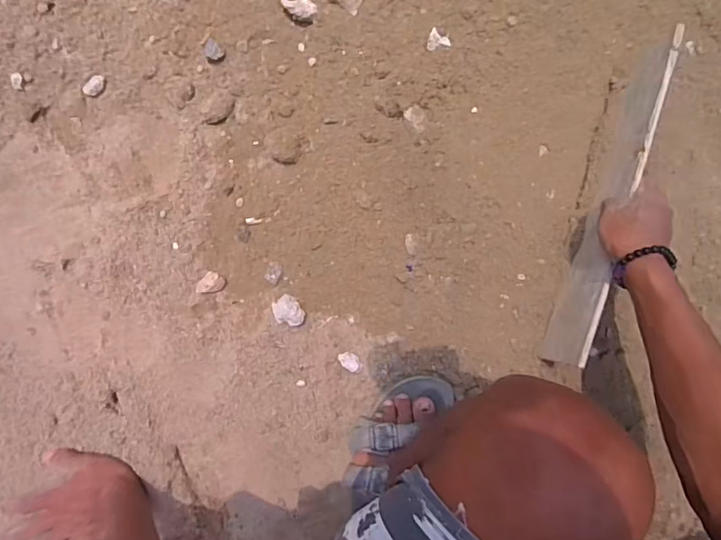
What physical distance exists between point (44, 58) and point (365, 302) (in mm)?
480

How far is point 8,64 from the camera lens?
600 millimetres

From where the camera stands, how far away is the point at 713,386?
41.3cm

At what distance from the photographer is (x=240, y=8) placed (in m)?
0.616

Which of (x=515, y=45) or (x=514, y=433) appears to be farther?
(x=515, y=45)

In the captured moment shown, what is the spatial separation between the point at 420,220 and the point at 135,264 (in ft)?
1.130

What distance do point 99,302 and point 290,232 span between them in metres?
0.242

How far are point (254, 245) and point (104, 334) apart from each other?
0.207 m

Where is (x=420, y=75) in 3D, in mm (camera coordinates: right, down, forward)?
(73, -239, 628)

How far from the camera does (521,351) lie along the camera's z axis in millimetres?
625

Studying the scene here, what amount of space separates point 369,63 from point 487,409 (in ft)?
1.492

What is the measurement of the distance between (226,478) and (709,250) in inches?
26.35

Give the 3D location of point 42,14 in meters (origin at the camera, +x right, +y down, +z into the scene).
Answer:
(-0.374, -0.301, 0.602)

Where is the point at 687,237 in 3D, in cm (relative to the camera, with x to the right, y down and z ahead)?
(41.6, -4.2, 65.1)

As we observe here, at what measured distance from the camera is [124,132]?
2.050 ft

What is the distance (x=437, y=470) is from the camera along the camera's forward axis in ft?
1.032

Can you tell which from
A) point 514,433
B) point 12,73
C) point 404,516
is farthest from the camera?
point 12,73

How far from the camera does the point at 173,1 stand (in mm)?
614

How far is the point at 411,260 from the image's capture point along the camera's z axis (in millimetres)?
602

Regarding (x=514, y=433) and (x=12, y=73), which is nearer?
(x=514, y=433)

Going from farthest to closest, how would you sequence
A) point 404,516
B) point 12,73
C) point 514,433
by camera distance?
point 12,73 > point 404,516 > point 514,433

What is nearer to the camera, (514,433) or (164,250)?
(514,433)

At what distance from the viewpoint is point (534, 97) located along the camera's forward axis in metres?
0.652
